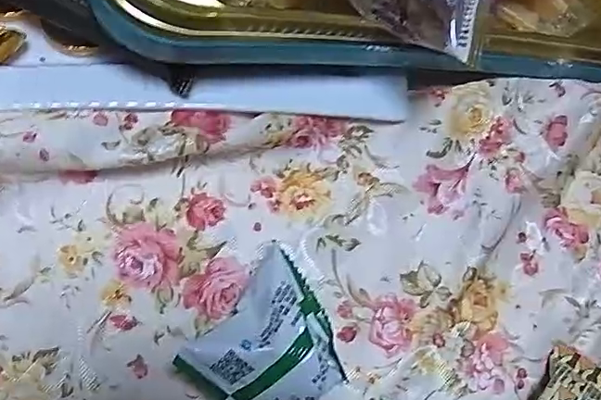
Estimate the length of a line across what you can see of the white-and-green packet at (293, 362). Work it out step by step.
True span ≈ 4.6 cm
Edge pixels: (232, 310), (328, 393)
Span in pixels = √((328 - 232)² + (393 - 310)²) = 127 px
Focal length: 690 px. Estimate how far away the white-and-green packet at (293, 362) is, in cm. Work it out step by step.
Distance from the camera = focal length · true span / span in pixels = 690 · 4.6 / 127 = 25.0 cm
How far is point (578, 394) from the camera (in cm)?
29.5
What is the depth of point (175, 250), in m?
0.274
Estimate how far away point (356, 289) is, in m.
0.287
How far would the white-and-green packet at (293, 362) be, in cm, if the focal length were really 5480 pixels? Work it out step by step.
Distance from the camera = focal length · true span / span in pixels = 5480 · 4.6 / 127 = 198.5 cm
